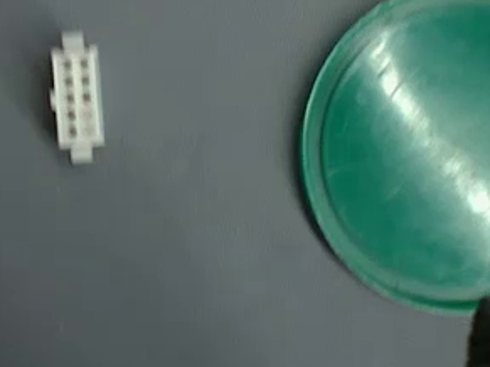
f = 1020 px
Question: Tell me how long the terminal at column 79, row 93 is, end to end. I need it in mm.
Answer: That's around 33 mm.

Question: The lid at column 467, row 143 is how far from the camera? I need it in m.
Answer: It's about 0.268 m away.

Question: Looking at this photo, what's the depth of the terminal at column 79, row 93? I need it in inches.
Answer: Close to 9.6 in.

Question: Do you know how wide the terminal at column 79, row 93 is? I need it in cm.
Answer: roughly 1.2 cm

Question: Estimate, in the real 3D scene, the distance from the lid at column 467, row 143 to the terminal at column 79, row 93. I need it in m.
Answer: Somewhere around 0.103 m.

